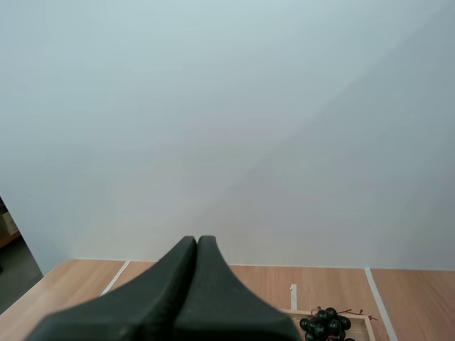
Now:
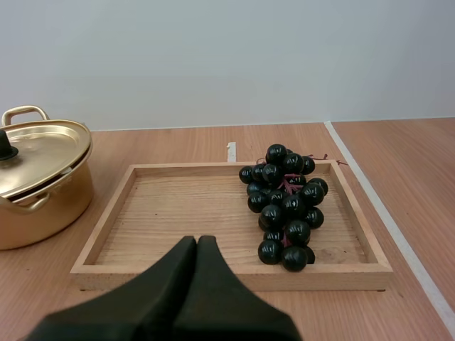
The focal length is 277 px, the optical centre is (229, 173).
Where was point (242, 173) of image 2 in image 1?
[301, 323]
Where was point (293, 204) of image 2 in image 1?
out of view
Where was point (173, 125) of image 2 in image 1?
[251, 263]
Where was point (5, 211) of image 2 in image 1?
out of view
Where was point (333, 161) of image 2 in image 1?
[366, 317]
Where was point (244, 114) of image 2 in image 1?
[302, 260]
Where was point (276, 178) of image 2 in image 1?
[323, 335]
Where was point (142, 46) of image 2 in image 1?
[235, 218]
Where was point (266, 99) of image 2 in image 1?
[318, 251]
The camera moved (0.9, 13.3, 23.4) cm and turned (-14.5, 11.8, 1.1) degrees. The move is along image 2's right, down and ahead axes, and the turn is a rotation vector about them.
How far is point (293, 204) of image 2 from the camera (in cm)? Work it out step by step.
In image 1: out of view, so can't triangulate
Estimated depth ≈ 24.1 cm
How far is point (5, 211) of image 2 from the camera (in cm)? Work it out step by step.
In image 1: out of view, so can't triangulate
Estimated depth ≈ 23.9 cm
